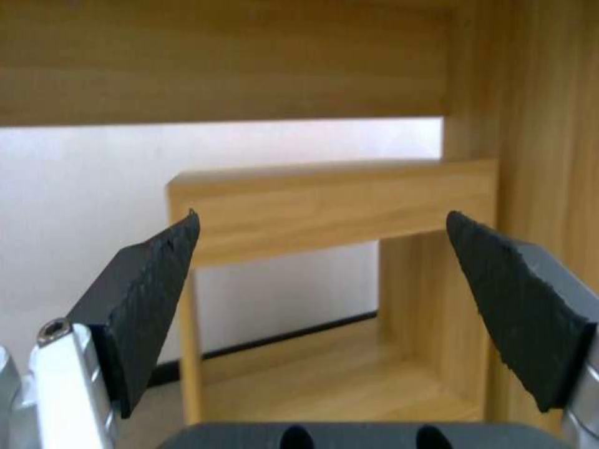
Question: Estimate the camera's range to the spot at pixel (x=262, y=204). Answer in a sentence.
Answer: The spot at pixel (x=262, y=204) appears at a camera distance of 16.3 in.

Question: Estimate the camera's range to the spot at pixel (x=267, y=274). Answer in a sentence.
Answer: The spot at pixel (x=267, y=274) appears at a camera distance of 35.7 in.

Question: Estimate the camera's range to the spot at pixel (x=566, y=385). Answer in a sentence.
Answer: The spot at pixel (x=566, y=385) appears at a camera distance of 2.9 in.

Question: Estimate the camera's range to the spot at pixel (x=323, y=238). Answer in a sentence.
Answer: The spot at pixel (x=323, y=238) appears at a camera distance of 17.4 in.

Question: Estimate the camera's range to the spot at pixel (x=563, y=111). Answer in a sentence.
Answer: The spot at pixel (x=563, y=111) appears at a camera distance of 18.6 in.

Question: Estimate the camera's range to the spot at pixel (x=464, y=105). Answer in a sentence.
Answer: The spot at pixel (x=464, y=105) appears at a camera distance of 25.3 in.

